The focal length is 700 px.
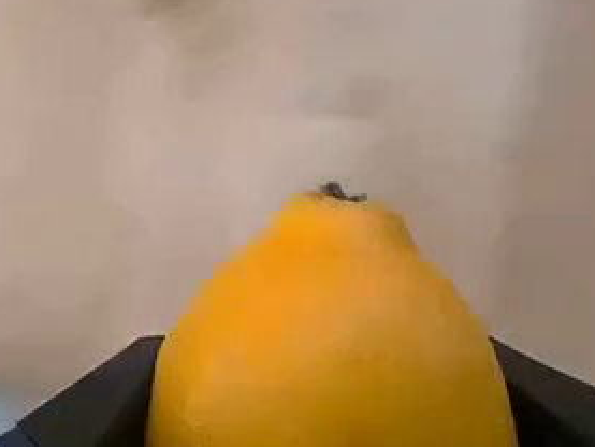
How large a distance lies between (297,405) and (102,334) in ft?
0.665

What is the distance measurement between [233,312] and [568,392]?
0.137ft

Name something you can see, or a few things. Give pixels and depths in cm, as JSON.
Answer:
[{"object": "yellow-orange lemon", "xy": [334, 437], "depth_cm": 7.1}]

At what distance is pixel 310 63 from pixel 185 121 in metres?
0.049

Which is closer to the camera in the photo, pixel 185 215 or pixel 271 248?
pixel 271 248

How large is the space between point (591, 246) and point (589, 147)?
3.3 cm

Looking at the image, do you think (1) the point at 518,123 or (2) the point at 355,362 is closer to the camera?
(2) the point at 355,362

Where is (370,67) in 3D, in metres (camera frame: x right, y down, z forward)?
(0.024, -0.053, 0.243)

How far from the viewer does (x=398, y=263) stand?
0.086 m

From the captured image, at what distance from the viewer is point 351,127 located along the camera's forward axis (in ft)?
0.805

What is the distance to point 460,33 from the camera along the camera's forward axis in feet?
0.787

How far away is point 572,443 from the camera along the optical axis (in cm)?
7.5

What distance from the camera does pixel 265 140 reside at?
249 mm

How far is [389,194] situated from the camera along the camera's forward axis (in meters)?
0.246

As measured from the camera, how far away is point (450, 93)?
0.241 m

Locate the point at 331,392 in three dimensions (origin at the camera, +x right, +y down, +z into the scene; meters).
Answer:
(0.004, 0.018, 0.073)

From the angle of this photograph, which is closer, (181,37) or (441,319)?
(441,319)

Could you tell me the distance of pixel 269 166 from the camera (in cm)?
24.9
